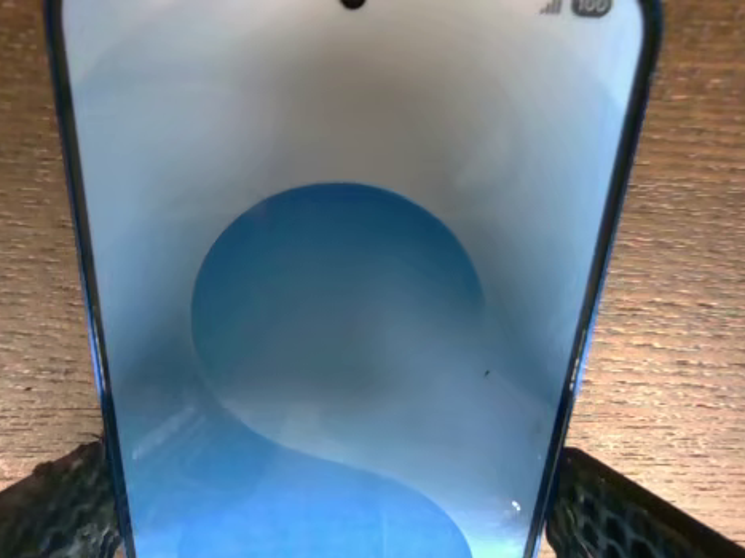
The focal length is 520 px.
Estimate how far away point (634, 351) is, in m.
0.091
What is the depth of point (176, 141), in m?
0.068
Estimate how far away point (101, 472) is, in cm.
8.6
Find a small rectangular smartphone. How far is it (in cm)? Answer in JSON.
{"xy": [348, 158], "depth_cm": 6.9}
